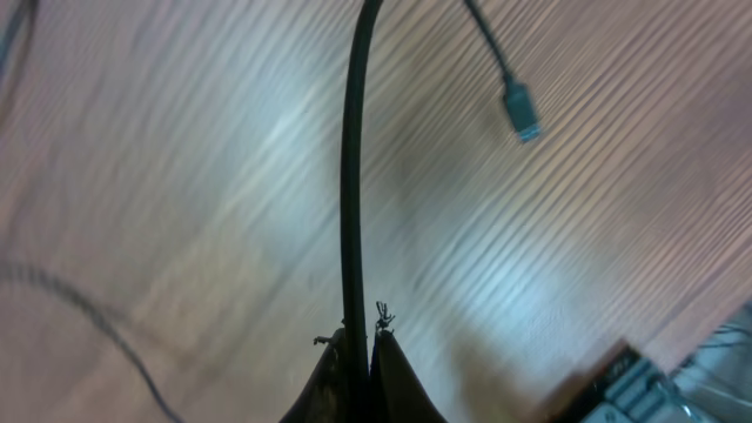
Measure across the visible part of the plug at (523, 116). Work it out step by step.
True size: about 5.2 cm
Edges: (508, 78), (533, 139)
Size in pixels = sqrt((533 - 508)^2 + (139 - 78)^2) = 66 px
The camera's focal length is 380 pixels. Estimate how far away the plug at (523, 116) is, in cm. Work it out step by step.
Depth = focal length * true size / size in pixels = 380 * 5.2 / 66 = 29.9 cm
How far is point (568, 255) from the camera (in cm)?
32.7
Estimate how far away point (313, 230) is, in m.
0.308
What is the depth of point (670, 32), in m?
0.292
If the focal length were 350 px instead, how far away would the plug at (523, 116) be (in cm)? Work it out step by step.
Depth = focal length * true size / size in pixels = 350 * 5.2 / 66 = 27.6 cm
